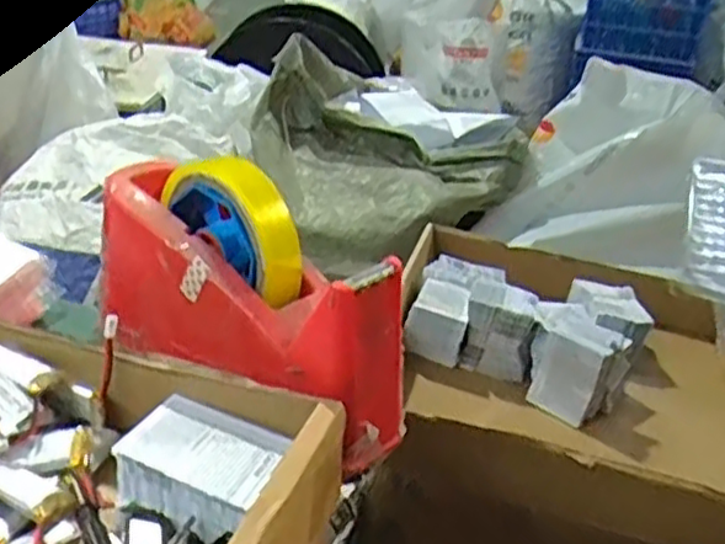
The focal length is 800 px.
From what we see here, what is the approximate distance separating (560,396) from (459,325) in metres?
0.11

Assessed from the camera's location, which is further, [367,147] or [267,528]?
[367,147]

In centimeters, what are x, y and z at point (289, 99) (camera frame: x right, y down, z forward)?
(-12.2, -29.1, 134.3)

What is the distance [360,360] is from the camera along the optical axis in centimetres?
37.2

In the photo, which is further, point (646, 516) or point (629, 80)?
point (629, 80)

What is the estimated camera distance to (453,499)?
715mm

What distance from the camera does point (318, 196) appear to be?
4.235 feet

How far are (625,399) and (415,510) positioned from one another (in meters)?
0.23

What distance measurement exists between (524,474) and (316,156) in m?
0.83

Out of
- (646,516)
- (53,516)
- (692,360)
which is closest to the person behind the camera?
(53,516)

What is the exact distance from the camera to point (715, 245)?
805mm

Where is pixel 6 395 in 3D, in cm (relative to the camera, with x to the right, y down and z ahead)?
(-16.6, 5.8, 36.8)

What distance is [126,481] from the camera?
13.54 inches

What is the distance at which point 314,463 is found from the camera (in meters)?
0.33

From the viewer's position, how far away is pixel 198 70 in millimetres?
1785

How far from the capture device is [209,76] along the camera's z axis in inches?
70.24

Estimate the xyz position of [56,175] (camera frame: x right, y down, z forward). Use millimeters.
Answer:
(-476, -150, 1224)

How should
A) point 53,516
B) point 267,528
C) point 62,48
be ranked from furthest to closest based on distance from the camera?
point 62,48, point 53,516, point 267,528

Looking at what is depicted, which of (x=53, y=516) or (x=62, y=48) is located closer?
(x=53, y=516)

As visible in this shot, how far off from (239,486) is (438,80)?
2.48 meters

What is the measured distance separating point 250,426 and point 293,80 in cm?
104.4

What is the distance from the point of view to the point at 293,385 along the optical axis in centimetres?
38.0

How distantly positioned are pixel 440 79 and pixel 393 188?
4.843ft
